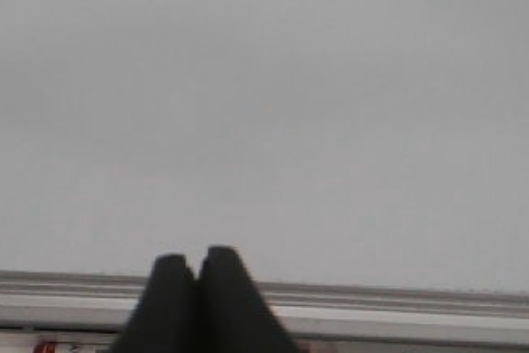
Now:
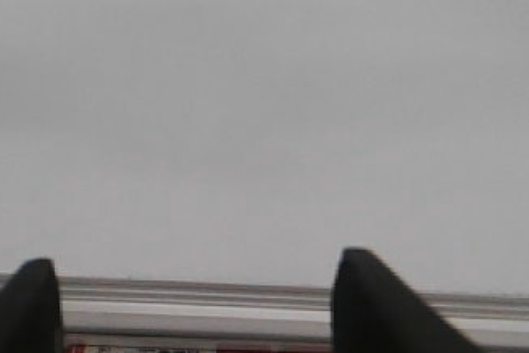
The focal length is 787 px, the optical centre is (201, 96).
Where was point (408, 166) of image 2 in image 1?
[380, 166]
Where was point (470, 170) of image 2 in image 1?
[440, 170]
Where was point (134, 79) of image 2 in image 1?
[112, 77]
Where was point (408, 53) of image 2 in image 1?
[382, 55]
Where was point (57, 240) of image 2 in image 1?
[32, 237]
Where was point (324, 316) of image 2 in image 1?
[296, 313]
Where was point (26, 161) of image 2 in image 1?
[2, 158]
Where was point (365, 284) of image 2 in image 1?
on the gripper
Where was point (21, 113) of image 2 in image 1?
out of view
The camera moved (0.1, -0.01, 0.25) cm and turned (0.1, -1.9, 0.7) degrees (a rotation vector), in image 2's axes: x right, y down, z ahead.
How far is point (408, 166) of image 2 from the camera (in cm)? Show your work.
Same point in image 1: (380, 166)
Lens distortion: small
Corrected for the turn = (380, 166) rotated by (-0.1, 1.9, -0.7) degrees = (409, 166)
Shift in x = 409 - 408 = 1 px, too small to triangulate
Estimated depth: about 25.7 cm
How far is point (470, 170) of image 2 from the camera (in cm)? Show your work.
Same point in image 1: (440, 170)
Lens distortion: small
Corrected for the turn = (440, 170) rotated by (-0.1, 1.9, -0.7) degrees = (470, 169)
Shift in y = 169 - 170 = -1 px, too small to triangulate
Estimated depth: about 25.7 cm
